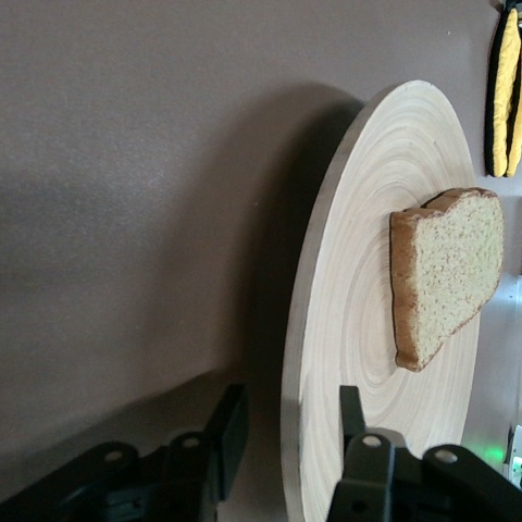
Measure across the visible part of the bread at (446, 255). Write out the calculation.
Physical size ≈ 11.6 cm
Opposite edges: (446, 191), (446, 340)
Size in the image = 340 − 191 = 149 px
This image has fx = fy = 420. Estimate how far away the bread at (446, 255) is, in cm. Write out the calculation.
Distance = focal length × physical size ÷ size in the image = 420 × 11.6 ÷ 149 = 32.7 cm
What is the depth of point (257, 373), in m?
0.201
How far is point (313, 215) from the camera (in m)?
0.157
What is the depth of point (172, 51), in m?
0.147
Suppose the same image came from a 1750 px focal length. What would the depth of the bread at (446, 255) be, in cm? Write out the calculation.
Distance = focal length × physical size ÷ size in the image = 1750 × 11.6 ÷ 149 = 136.2 cm
